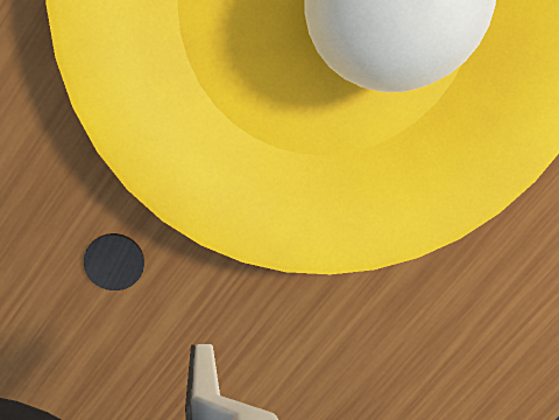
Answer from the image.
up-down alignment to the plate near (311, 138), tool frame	Up: 2 in.
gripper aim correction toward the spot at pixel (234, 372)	Right: 2 in, down: 2 in.
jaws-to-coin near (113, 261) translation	Right: 0 in, up: 0 in, forward: 3 in.
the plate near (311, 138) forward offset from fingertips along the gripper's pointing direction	3 in.
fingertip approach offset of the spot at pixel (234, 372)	3 in.
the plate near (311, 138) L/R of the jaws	Right.
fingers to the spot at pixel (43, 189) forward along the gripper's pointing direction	3 in.
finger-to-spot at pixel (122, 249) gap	3 in.
